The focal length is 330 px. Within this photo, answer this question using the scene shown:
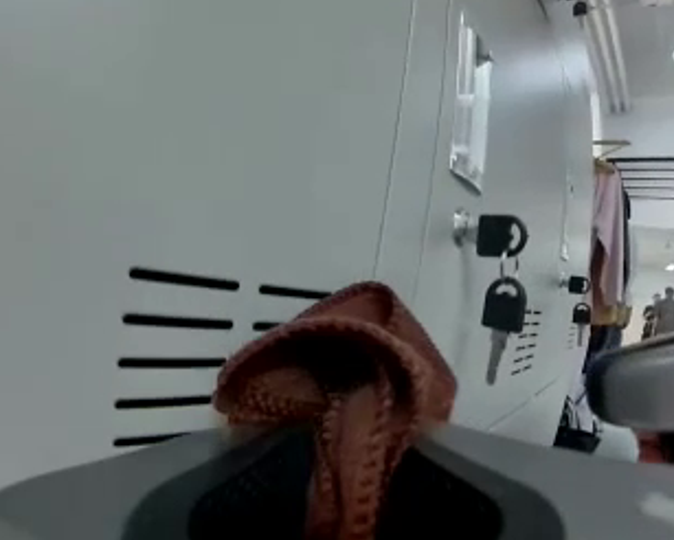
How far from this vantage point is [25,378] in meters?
0.054

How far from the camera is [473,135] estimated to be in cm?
16.9

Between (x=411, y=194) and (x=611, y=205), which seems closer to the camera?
(x=411, y=194)

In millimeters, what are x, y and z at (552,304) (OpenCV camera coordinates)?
(249, 43, 350)

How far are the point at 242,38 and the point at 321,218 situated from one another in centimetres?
5.8

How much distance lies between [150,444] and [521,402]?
0.349m

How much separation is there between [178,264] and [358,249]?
0.207 feet

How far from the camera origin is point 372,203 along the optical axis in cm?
11.9

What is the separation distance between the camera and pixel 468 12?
0.515 feet

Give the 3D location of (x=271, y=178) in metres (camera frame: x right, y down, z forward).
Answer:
(-0.018, -0.025, 0.089)

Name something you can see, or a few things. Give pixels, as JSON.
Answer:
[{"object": "cloth", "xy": [347, 420]}]

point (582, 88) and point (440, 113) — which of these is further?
point (582, 88)

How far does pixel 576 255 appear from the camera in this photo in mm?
437

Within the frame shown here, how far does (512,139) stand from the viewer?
8.51 inches

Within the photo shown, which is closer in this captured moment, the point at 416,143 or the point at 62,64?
the point at 62,64

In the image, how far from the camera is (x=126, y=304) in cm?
6.8

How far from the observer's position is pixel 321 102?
0.096 metres

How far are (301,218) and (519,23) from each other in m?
0.287
